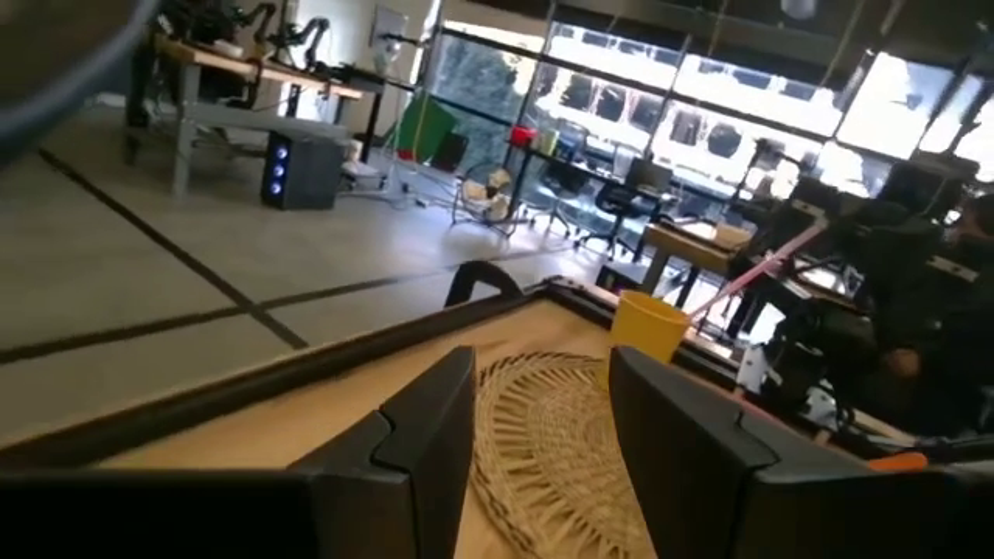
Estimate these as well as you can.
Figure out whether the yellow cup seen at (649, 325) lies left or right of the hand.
Right!
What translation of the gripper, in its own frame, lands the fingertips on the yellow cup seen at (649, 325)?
0.143 meters right, 0.162 meters down, 0.378 meters forward
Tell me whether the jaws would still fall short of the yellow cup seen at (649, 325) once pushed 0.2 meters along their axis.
Yep
